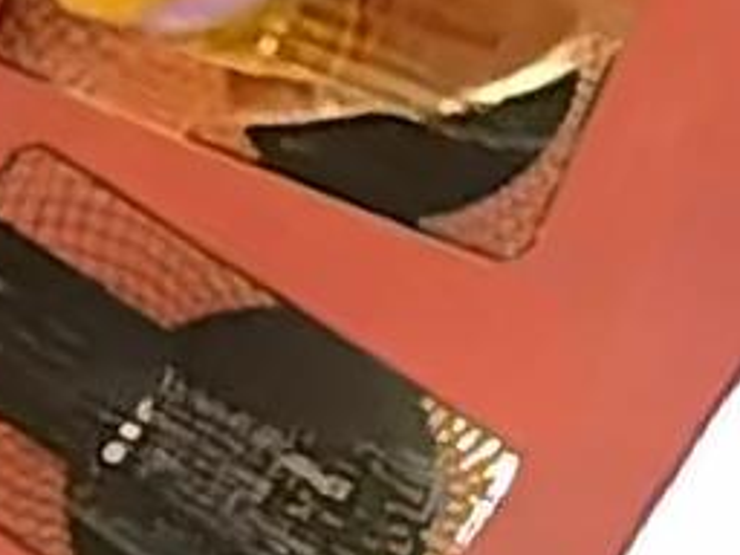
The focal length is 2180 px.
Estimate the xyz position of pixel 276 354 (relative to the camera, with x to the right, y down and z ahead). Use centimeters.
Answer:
(-1.3, 1.1, 30.5)

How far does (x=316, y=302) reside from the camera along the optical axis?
1.007 feet

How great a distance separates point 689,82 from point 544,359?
4.6cm

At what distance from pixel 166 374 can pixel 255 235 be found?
2.3 centimetres

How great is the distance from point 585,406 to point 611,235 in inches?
0.97

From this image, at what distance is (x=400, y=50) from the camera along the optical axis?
12.60 inches

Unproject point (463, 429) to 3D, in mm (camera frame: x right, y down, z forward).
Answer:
(13, 21, 300)

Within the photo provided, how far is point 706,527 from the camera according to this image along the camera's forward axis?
29.8 centimetres

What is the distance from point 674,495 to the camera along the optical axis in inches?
11.82

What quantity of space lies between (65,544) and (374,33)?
8.6 centimetres

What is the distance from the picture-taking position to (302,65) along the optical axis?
12.54 inches

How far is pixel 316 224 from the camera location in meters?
0.310

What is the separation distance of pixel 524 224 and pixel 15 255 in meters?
0.072

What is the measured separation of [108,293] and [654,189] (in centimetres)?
7.9

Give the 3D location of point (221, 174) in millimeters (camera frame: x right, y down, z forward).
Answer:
(-21, -15, 315)

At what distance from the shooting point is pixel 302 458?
0.300 metres

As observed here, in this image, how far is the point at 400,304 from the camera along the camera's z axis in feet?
1.002

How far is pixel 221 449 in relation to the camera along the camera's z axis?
0.990 feet
